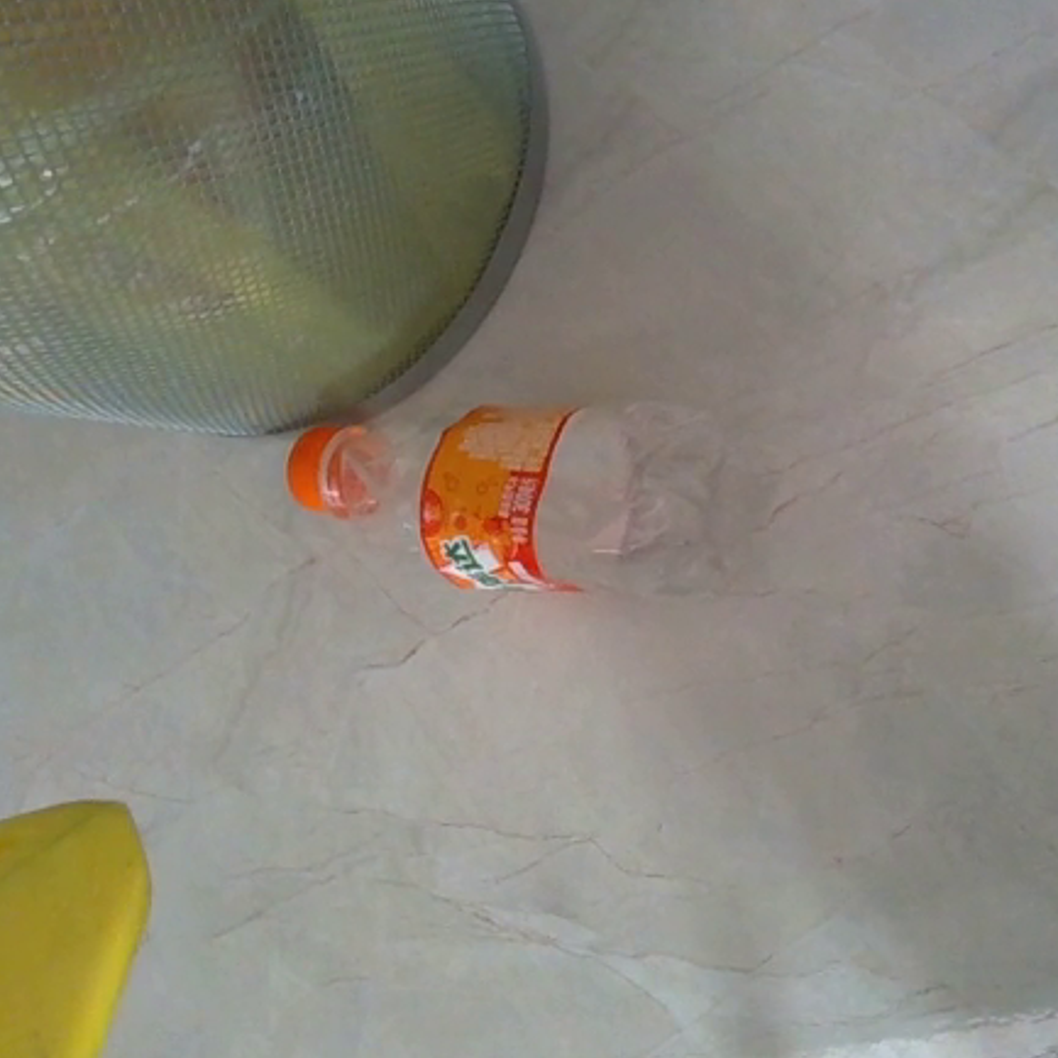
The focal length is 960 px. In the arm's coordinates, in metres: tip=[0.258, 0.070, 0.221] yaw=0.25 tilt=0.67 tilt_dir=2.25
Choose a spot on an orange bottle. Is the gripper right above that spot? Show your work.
Orange bottle: at (536, 499)
Where the gripper would land: (836, 688)
Gap right in the picture ≈ -0.074 m
Gap up in the picture ≈ 0.055 m
Picture right, in the arm's axes = (cos(yaw), sin(yaw)) = (cos(0.25), sin(0.25)) = (0.969, 0.247)
Picture up, in the arm's axes = (-sin(yaw), cos(yaw)) = (-0.247, 0.969)
Move = gap right × picture right + gap up × picture up = -0.074 × (0.969, 0.247) + 0.055 × (-0.247, 0.969) = (-0.085, 0.035) m
Goal = tip + move = (0.258, 0.070) + (-0.085, 0.035) = (0.173, 0.105) m
Length of the move = √((-0.085)² + 0.035²) = 0.092 m
Lined up (within 0.02 m)? 0.092 ≥ 0.02, so no
